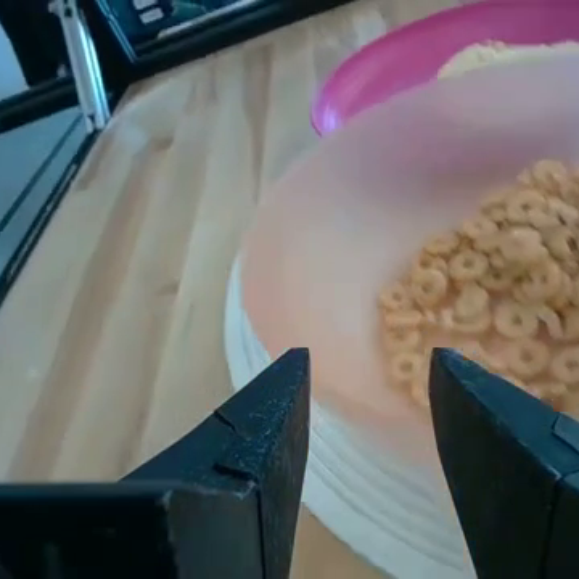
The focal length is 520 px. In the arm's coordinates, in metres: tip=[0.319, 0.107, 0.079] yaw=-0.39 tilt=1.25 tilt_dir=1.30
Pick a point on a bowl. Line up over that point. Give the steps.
Bowl: at (546, 306)
Where the gripper would land: (454, 538)
Offset right in the image ≈ 0.050 m
Offset up in the image ≈ 0.075 m
Image right, in the arm's axes = (cos(yaw), sin(yaw)) = (cos(-0.39), sin(-0.39)) = (0.925, -0.380)
Image up, in the arm's axes = (-sin(yaw), cos(yaw)) = (0.380, 0.925)
Move = offset right × image right + offset up × image up = 0.050 × (0.925, -0.380) + 0.075 × (0.380, 0.925) = (0.075, 0.050) m
Goal = tip + move = (0.319, 0.107) + (0.075, 0.050) = (0.394, 0.157) m
Distance to move = √(0.075² + 0.050²) = 0.090 m
Already lined up (within 0.02 m)? 0.090 ≥ 0.02, so no
